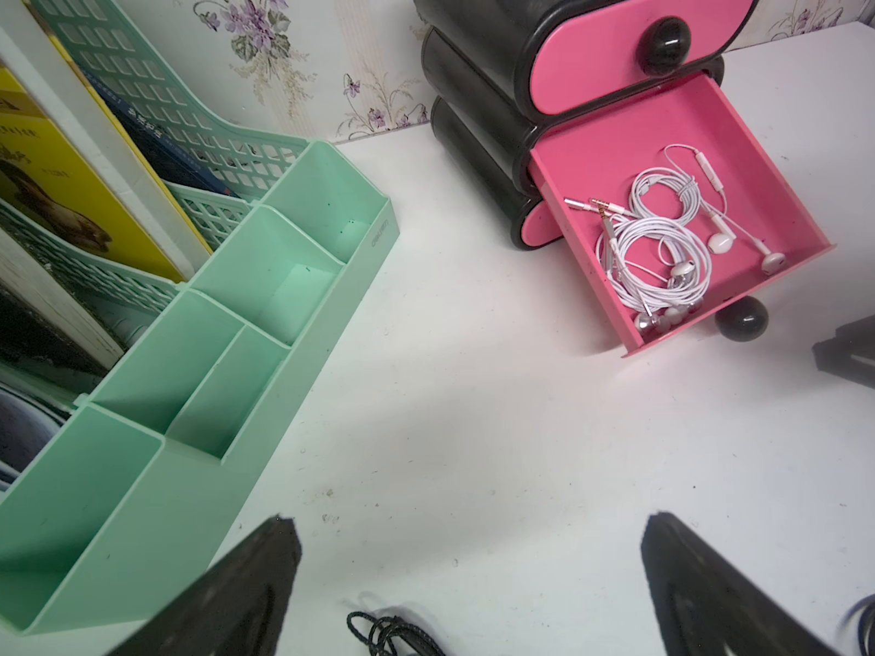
Please report the distance between the fingertips and the yellow book at (x=45, y=189).
39.7 cm
Question for the scene: gripper goes 9.9 cm ahead in its facing direction — is the green organizer at (x=103, y=531) still beyond it? Write 1 for yes and 0 for no.
0
left/right + up/down from the tool axis to the green organizer at (x=103, y=531)
left: 17.1 cm and down: 7.0 cm
